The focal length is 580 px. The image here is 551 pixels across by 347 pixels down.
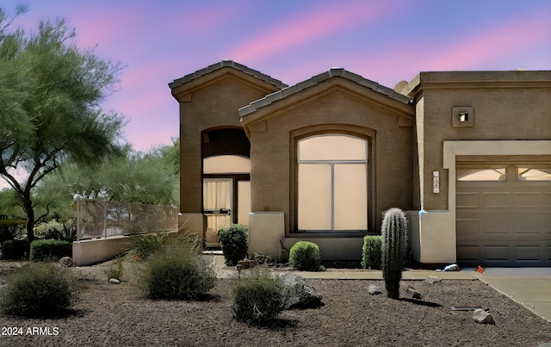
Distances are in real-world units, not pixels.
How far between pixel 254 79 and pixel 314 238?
6.58 metres

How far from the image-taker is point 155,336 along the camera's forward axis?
723 cm

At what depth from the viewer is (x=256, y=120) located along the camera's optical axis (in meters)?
14.3

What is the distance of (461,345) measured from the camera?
23.4ft

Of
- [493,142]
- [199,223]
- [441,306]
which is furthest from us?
[199,223]

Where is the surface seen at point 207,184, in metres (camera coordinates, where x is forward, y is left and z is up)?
(20.67, 2.46, -0.40)

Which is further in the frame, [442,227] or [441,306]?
[442,227]

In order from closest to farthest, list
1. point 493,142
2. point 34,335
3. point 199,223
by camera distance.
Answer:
point 34,335 → point 493,142 → point 199,223

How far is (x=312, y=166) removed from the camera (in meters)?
14.7

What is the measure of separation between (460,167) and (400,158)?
1.43 m

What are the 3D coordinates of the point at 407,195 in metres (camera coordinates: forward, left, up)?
(14.31, -3.28, -0.56)

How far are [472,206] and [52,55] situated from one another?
13283 millimetres

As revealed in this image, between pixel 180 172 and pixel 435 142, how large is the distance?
883 centimetres

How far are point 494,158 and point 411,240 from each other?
9.07ft

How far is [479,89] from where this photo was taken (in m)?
13.4

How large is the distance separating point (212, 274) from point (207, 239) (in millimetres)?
9986

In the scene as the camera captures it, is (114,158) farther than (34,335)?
Yes

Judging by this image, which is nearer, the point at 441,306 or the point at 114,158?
the point at 441,306

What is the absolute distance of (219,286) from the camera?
1094cm

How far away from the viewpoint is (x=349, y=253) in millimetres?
14211

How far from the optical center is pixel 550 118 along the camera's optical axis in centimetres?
1337

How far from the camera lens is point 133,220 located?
19.3 metres

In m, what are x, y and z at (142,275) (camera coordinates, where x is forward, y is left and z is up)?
(9.68, 2.23, -1.72)
